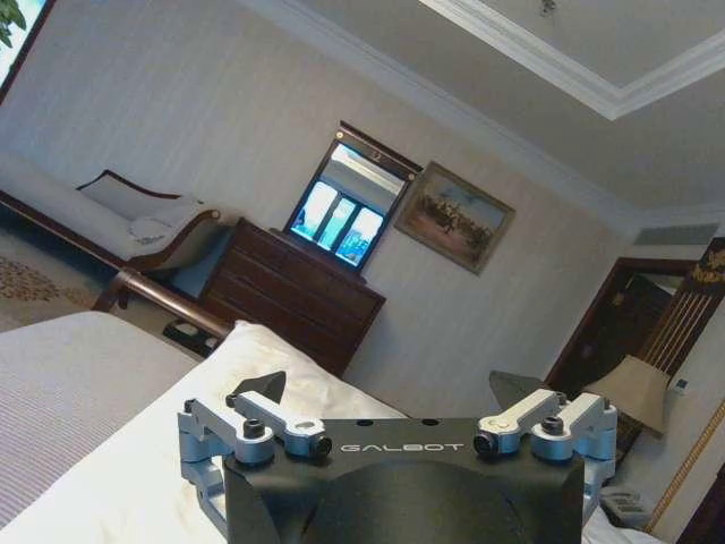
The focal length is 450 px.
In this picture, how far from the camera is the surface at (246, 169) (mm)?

3465 mm.

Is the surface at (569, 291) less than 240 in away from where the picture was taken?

Yes.

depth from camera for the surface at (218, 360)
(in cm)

124.0 cm.

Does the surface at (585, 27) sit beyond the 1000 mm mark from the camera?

Yes.

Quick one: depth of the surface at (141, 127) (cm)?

340.3 cm.

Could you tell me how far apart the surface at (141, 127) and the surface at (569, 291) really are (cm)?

363.1 cm.

